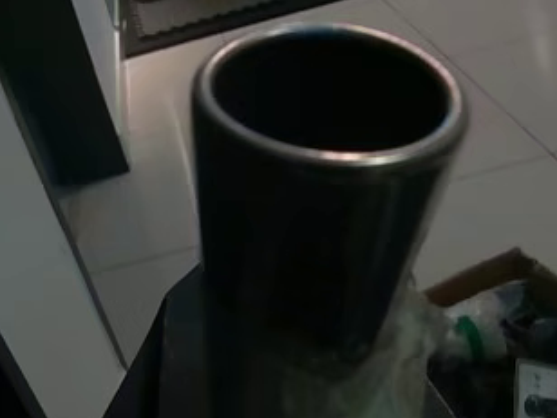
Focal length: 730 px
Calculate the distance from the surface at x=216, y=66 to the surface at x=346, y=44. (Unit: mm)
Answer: 13 millimeters
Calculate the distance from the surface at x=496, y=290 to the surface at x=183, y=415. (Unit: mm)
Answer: 989 millimeters
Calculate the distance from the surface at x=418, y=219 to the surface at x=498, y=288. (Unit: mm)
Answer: 994 millimeters
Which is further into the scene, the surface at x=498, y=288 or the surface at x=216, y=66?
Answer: the surface at x=498, y=288
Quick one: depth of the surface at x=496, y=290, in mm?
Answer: 1008 millimeters
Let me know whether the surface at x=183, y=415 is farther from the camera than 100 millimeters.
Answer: nope
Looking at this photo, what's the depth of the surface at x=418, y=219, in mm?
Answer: 65 millimeters
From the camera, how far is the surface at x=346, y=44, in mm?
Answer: 71 millimeters
